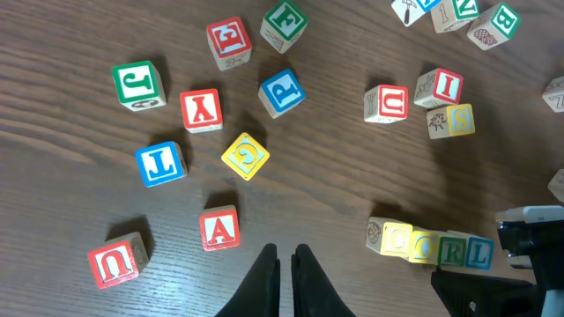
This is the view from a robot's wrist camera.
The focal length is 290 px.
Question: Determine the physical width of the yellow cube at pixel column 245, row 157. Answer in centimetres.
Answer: 3.0cm

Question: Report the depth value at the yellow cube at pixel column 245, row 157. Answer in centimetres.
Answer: 23.8cm

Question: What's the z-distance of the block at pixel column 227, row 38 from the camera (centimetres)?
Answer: 23.8cm

